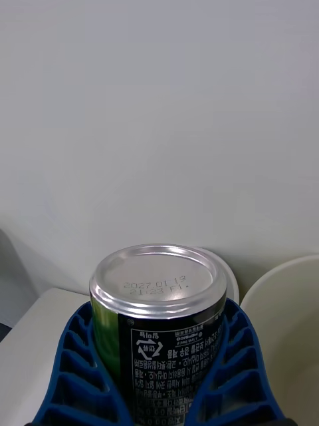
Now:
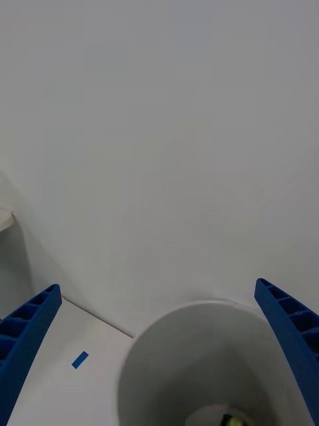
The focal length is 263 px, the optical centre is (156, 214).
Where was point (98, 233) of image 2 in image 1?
[71, 223]
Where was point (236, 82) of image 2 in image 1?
[125, 75]
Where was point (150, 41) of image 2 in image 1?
[56, 57]
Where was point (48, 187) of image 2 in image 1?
[20, 194]
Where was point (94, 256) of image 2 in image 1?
[74, 244]
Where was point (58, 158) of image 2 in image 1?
[20, 167]
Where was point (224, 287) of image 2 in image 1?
[175, 240]
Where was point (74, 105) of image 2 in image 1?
[17, 120]
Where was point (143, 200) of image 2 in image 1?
[94, 185]
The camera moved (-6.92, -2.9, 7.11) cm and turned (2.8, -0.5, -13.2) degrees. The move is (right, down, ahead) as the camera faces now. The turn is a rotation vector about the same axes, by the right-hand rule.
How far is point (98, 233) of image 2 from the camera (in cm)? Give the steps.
Same point in image 1: (71, 223)
Lens distortion: small
Without the rotation = (71, 223) rotated by (-2.8, 0.5, 13.2) degrees = (72, 216)
Shift in x = 72 - 98 = -26 px
Pixels from centre = 72 - 156 = -84 px
Depth = (focal length * move right - pixels from centre * move ahead) / shift = (263 * (-6.92) - (-84) * 7.11) / (-26) = (-1819.96 - (-597.24)) / (-26) = -1222.72 / (-26) = 47.0 cm
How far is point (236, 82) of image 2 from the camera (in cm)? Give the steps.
Same point in image 1: (125, 75)
Lens distortion: small
Without the rotation = (125, 75) rotated by (-2.8, 0.5, 13.2) degrees = (158, 88)
Shift in x = 158 - 236 = -78 px
Pixels from centre = 158 - 156 = 2 px
Depth = (focal length * move right - pixels from centre * move ahead) / shift = (263 * (-6.92) - 2 * 7.11) / (-78) = (-1819.96 - 14.22) / (-78) = -1834.18 / (-78) = 23.5 cm
